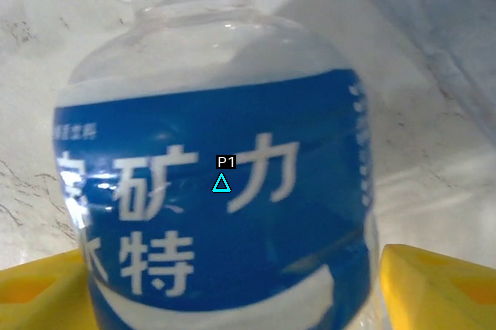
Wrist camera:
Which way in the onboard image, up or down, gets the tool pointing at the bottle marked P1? Up from the camera's view.
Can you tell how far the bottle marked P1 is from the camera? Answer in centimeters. Around 6 cm.
